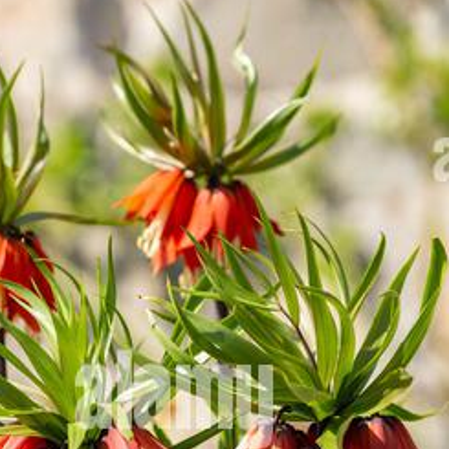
Q1. Compute the depth of the spot at pixel (330, 371) in camera coordinates.
A1. approximately 1.72 m

Q2. For the log: distance between the spot at pixel (330, 371) and the green lance-shaped leaf at (319, 314)?
A2. approximately 0.04 m

Q3. Quick one: depth of the spot at pixel (167, 131)?
A3. approximately 2.16 m

Q4. The spot at pixel (99, 407): less than 3.4 m from camera? Write 1 for yes and 0 for no.
A4. 1

Q5. Estimate, in the real 3D scene, the distance from the spot at pixel (167, 131) to the spot at pixel (284, 400).
A5. approximately 0.52 m

Q6. Would you say the green lance-shaped leaf at (319, 314) sits under 2.5 m away from the camera? Write 1 for yes and 0 for no.
A6. 1

